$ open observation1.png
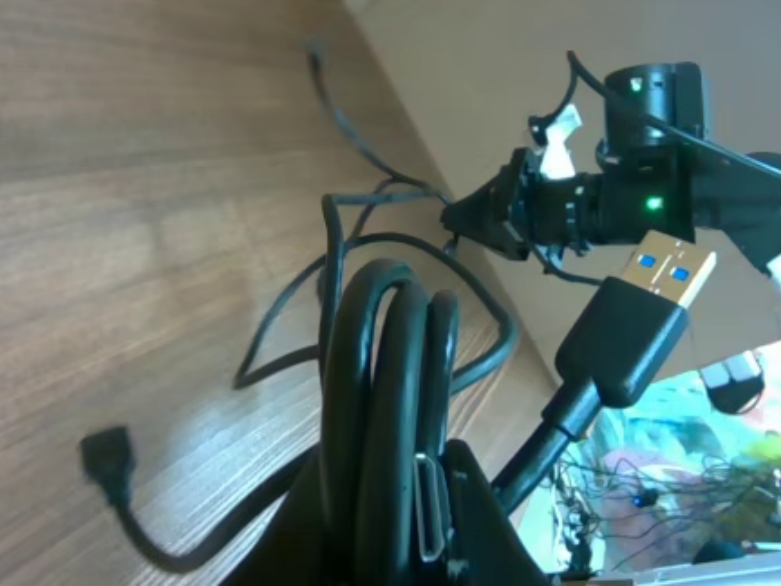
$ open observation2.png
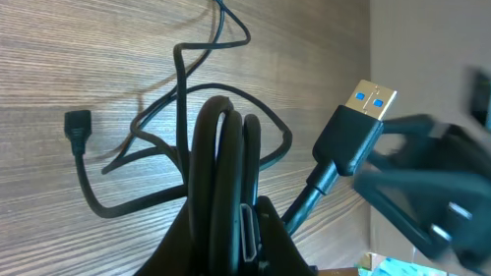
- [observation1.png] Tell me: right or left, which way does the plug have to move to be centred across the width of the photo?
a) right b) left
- a
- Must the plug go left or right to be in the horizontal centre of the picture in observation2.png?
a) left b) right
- b
